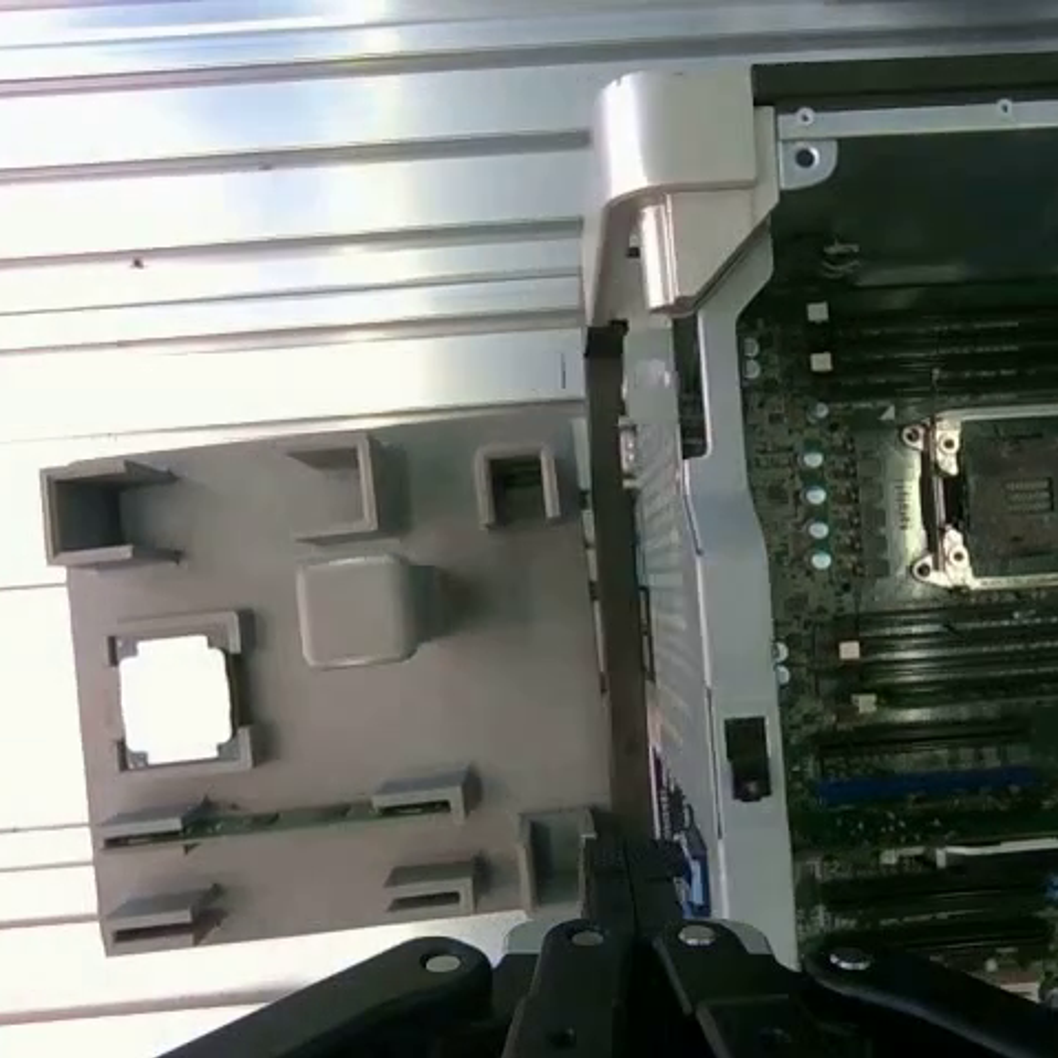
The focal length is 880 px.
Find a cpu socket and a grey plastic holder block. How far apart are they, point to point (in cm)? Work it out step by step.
Cpu socket: at (1034, 502), depth ≈ 36.1 cm
Grey plastic holder block: at (82, 495), depth ≈ 34.4 cm
Gap in the image plane ≈ 38.6 cm
Depth gap = 36.1 − 34.4 = 1.7 cm
Straight-line distance = √(gap in the image plane² + depth gap²) = √(38.6² + 1.7²) = 38.6 cm
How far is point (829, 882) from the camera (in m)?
0.35
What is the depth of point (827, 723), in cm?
35.7
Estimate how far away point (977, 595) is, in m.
0.36
